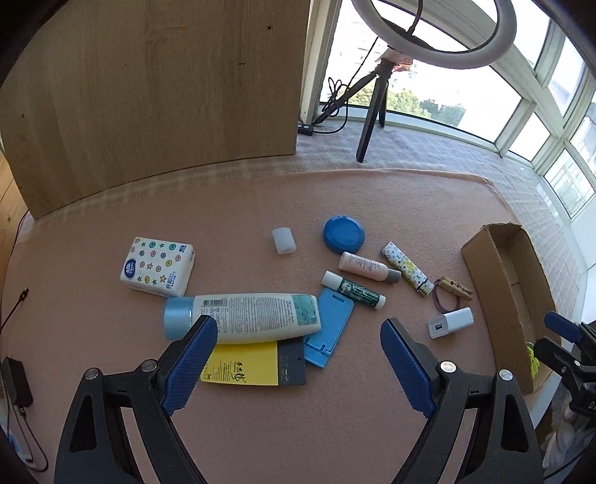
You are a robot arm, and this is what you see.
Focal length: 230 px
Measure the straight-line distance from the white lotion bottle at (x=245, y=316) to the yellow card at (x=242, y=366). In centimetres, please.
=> 4.6 centimetres
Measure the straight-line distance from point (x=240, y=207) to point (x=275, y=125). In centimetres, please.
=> 13.9 centimetres
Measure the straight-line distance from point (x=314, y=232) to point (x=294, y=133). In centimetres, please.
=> 16.9 centimetres
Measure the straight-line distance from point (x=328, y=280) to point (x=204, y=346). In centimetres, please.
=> 15.8 centimetres
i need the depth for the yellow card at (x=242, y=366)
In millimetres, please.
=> 179 millimetres
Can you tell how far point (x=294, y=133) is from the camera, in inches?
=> 12.6 inches
